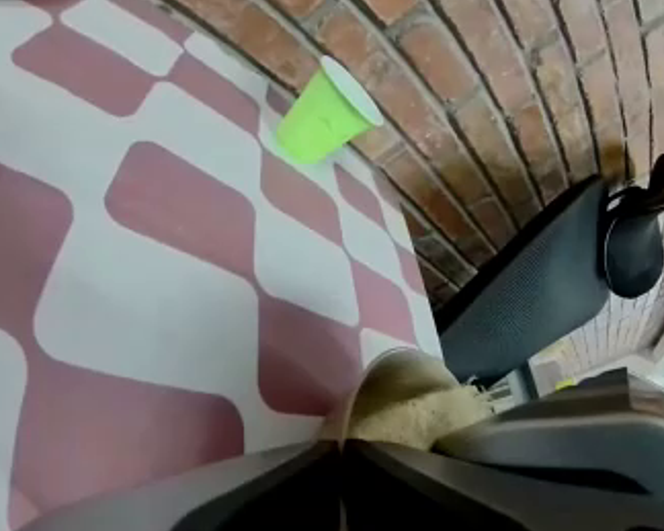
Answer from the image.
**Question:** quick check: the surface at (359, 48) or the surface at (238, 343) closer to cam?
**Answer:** surface at (238, 343)

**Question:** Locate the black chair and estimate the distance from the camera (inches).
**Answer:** (548, 286), 17.9 inches

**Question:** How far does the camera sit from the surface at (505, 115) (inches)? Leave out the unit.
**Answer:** 15.0

